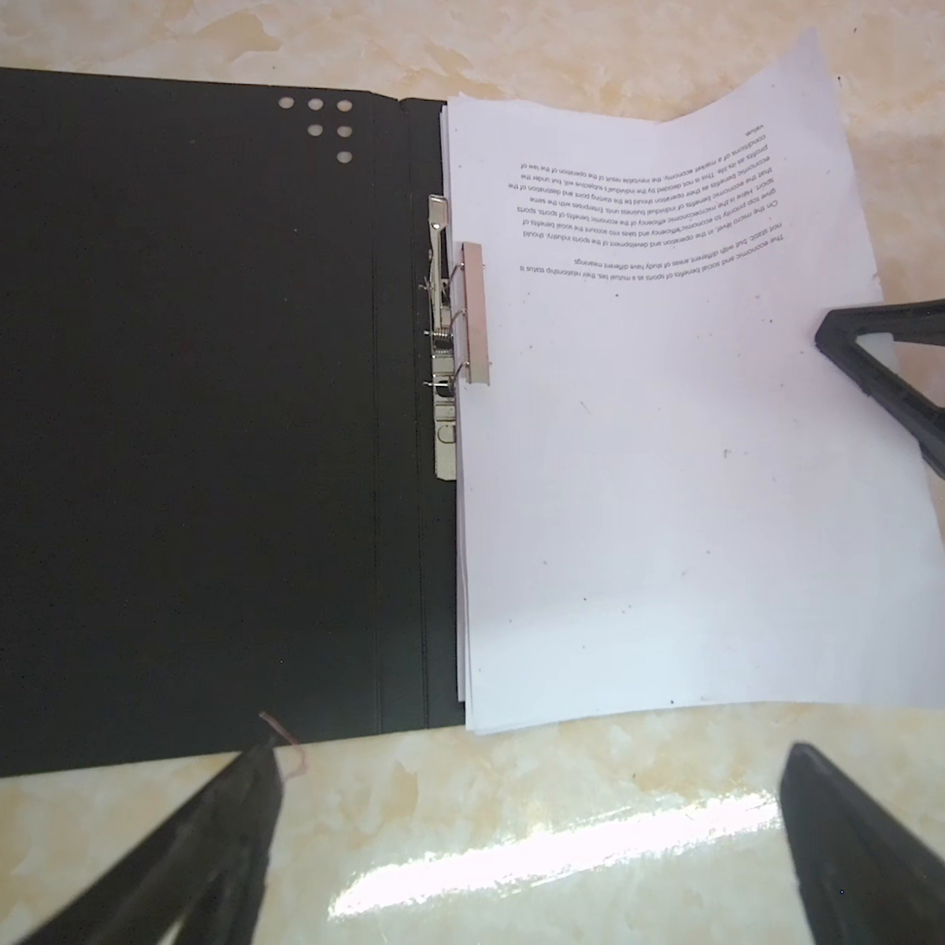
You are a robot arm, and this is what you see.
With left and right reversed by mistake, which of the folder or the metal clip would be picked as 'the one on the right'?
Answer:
the folder
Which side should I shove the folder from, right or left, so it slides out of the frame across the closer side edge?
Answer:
right
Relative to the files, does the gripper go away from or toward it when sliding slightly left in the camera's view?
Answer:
away from
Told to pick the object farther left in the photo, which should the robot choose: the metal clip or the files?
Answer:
the metal clip
